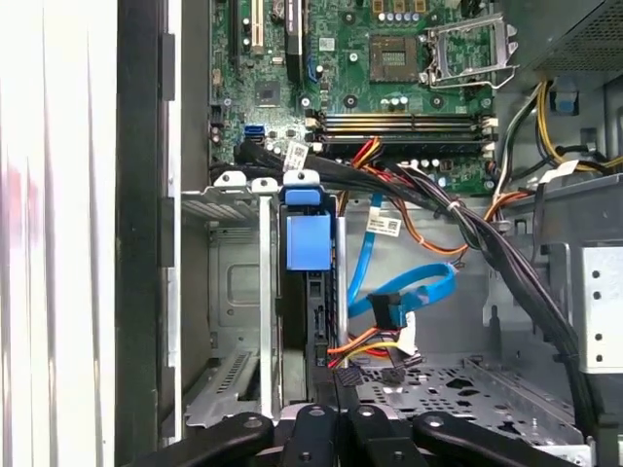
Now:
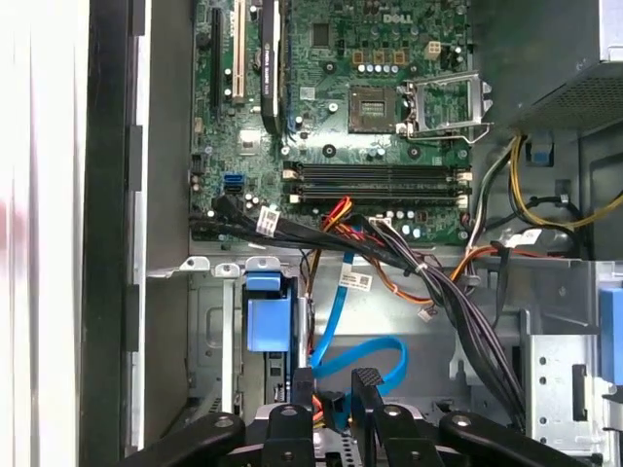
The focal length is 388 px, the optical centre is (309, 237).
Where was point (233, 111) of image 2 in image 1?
[251, 63]
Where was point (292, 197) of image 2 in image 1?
[315, 145]
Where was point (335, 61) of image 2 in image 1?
[354, 12]
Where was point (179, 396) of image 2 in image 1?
[204, 348]
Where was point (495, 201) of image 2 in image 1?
[521, 151]
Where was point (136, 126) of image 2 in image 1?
[169, 35]
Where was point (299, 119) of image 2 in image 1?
[320, 68]
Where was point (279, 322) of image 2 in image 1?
[319, 240]
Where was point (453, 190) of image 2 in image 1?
[478, 137]
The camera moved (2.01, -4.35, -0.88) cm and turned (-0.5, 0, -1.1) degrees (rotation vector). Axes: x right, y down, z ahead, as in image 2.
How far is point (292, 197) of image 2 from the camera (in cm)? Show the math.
Match in image 1: (315, 145)
Lens distortion: small
Corrected for the turn = (315, 145) rotated by (0.5, 0, 1.1) degrees = (317, 142)
Disparity in y = 142 - 197 = -55 px
Pixels from centre = 142 - 237 = -95 px
Depth = (focal length * move down - pixels from centre * move ahead) / disparity = (388 * (-4.35) - (-95) * (-0.88)) / (-55) = (-1687.8 - 83.6) / (-55) = -1771.4 / (-55) = 32.2 cm
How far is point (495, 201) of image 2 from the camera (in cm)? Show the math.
Match in image 1: (521, 151)
Lens distortion: small
Corrected for the turn = (521, 151) rotated by (0.5, 0, 1.1) degrees = (523, 152)
Disparity in y = 152 - 201 = -49 px
Pixels from centre = 152 - 237 = -85 px
Depth = (focal length * move down - pixels from centre * move ahead) / disparity = (388 * (-4.35) - (-85) * (-0.88)) / (-49) = (-1687.8 - 74.8) / (-49) = -1762.6 / (-49) = 36.0 cm
